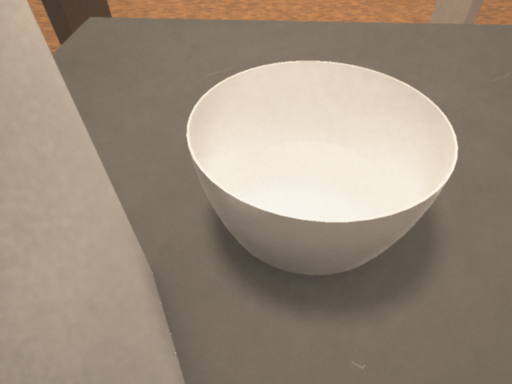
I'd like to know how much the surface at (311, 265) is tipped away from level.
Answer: about 73°
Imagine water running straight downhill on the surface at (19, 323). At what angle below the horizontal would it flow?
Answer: about 90°
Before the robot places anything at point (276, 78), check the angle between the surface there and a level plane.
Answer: about 85°
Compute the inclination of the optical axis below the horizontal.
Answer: about 46°
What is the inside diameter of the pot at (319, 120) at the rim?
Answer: about 0.16 meters
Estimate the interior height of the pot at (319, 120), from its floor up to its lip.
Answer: about 0.07 meters
